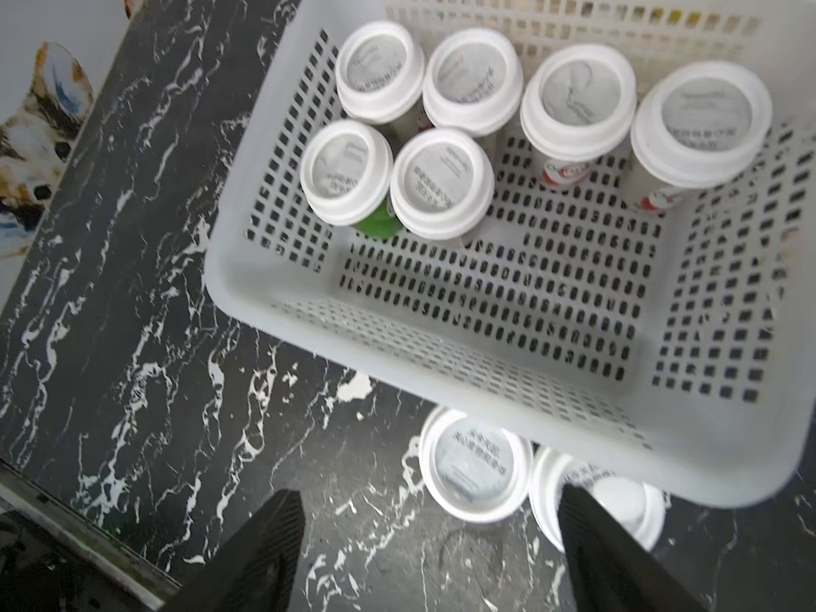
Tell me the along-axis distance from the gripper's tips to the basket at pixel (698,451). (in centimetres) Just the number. 6.6
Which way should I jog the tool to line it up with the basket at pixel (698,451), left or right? right
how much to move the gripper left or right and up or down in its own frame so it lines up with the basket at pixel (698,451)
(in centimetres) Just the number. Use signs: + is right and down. [13.6, 5.1]
